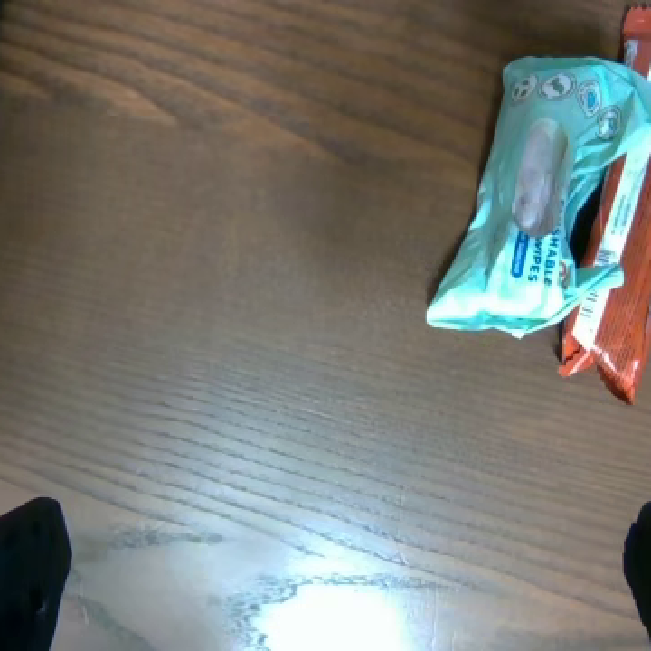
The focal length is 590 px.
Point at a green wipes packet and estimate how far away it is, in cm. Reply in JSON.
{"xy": [581, 114], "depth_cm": 22.3}
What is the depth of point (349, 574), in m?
0.276
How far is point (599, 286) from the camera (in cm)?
23.4
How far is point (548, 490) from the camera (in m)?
0.273
